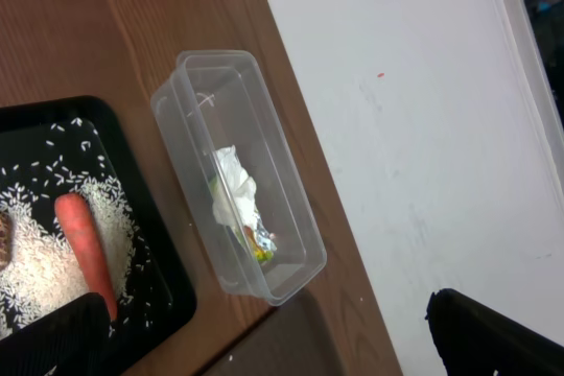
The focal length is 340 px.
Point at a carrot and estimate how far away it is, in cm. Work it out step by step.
Location: (71, 208)
Opposite edges: (64, 194), (116, 310)
Size in the image = √((116 - 64)² + (310 - 194)²) = 127 px
Real size ≈ 13.2 cm
Depth = focal length × real size / size in the image = 340 × 13.2 / 127 = 35.3 cm
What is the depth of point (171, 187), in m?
0.449
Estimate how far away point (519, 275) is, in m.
0.555
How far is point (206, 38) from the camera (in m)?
0.552
